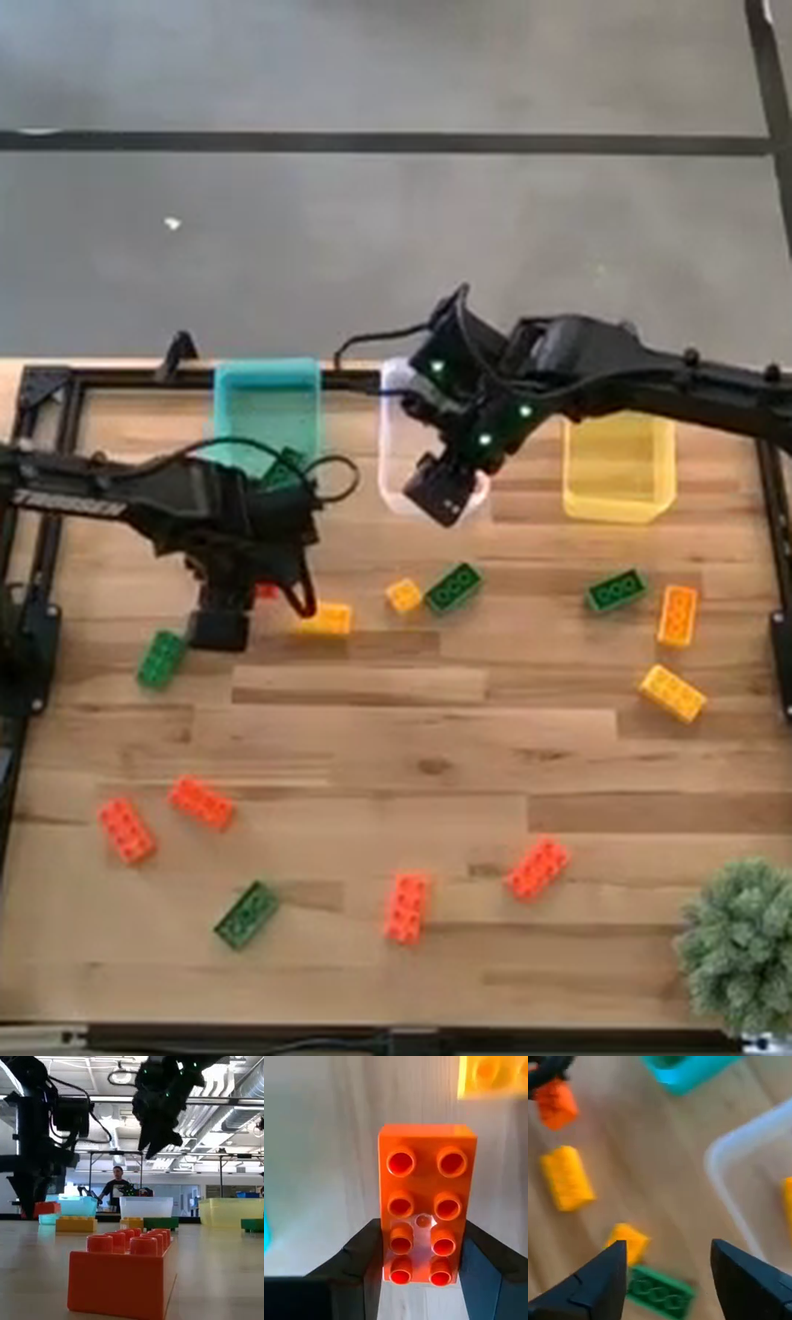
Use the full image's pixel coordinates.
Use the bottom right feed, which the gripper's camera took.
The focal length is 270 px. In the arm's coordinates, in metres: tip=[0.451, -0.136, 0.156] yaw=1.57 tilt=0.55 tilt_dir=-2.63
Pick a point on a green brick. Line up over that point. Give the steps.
Green brick: pixel (661, 1293)
Where the gripper would land: (704, 1241)
Error right in the picture: about -0.038 m
Error up in the picture: about -0.047 m
Picture right, in the arm's axes = (cos(yaw), sin(yaw)) = (cos(1.57), sin(1.57)) = (0.001, 1.000)
Picture up, in the arm's axes = (-sin(yaw), cos(yaw)) = (-1.000, 0.001)
Move = error right * picture right + error up * picture up = -0.038 * (0.001, 1.000) + (-0.047) * (-1.000, 0.001) = (0.047, -0.038) m
Goal = tip + move = (0.451, -0.136) + (0.047, -0.038) = (0.498, -0.174) m
Length of the move = sqrt(0.047^2 + (-0.038)^2) = 0.060 m
Lined up before moving (within 0.02 m)? 0.060 >= 0.02, so no
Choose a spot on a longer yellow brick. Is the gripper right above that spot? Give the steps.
Longer yellow brick: pixel (567, 1178)
Where the gripper would land: (704, 1241)
Error right in the picture: about -0.135 m
Error up in the picture: about 0.065 m
Picture right, in the arm's axes = (cos(yaw), sin(yaw)) = (cos(1.57), sin(1.57)) = (0.001, 1.000)
Picture up, in the arm's axes = (-sin(yaw), cos(yaw)) = (-1.000, 0.001)
Move = error right * picture right + error up * picture up = -0.135 * (0.001, 1.000) + 0.065 * (-1.000, 0.001) = (-0.065, -0.135) m
Goal = tip + move = (0.451, -0.136) + (-0.065, -0.135) = (0.386, -0.271) m
Length of the move = sqrt((-0.065)^2 + (-0.135)^2) = 0.150 m
Lined up (within 0.02 m)? 0.150 >= 0.02, so no
